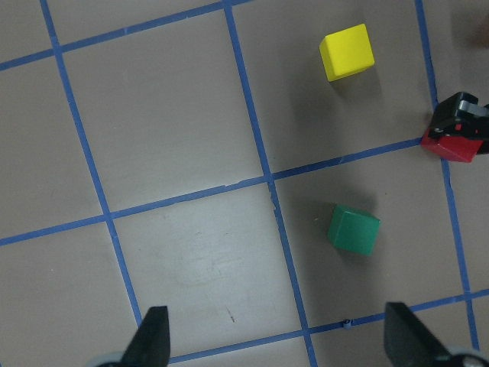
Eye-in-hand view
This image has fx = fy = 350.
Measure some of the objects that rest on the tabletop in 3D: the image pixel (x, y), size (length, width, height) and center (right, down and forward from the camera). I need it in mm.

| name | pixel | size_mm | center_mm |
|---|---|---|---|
| yellow cube | [348, 52] | [55, 52, 51] | [125, -161, 446] |
| green cube | [351, 229] | [58, 54, 46] | [144, 58, 479] |

